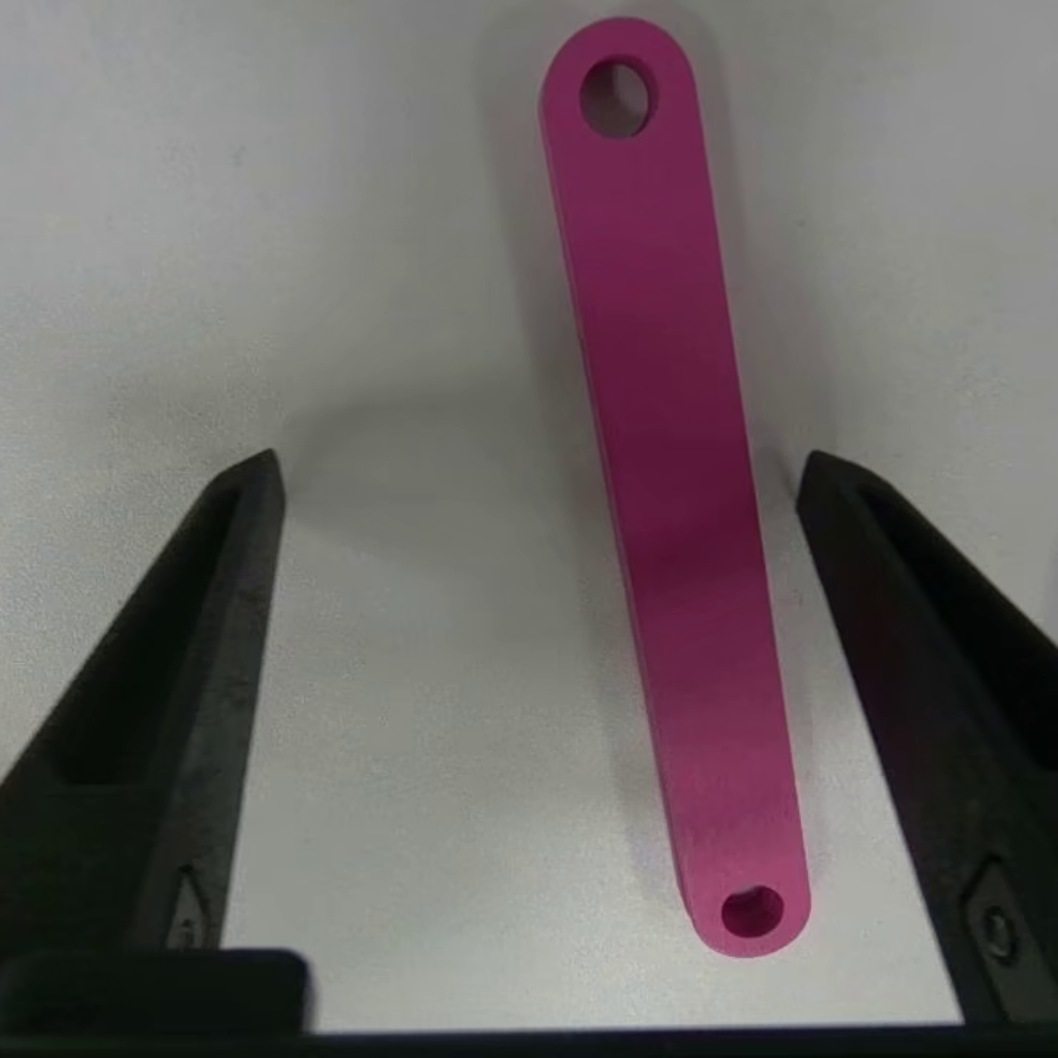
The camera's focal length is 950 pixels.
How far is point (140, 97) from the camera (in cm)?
11.3
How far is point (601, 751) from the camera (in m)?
0.138
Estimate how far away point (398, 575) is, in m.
0.130
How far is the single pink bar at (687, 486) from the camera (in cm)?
11.8
